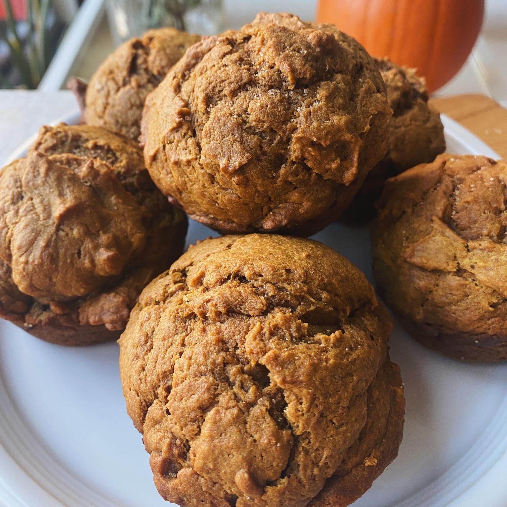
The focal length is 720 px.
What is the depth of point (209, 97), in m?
0.216
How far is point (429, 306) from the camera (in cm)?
23.3
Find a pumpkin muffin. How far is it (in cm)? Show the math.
Location: (266, 127)
Endpoints: (146, 166), (384, 88)
Size in pixels = sqrt((384 - 146)^2 + (166 - 88)^2) = 250 px
True size: about 7.5 cm
Distance = focal length * true size / size in pixels = 720 * 7.5 / 250 = 21.6 cm
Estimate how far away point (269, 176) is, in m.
0.213
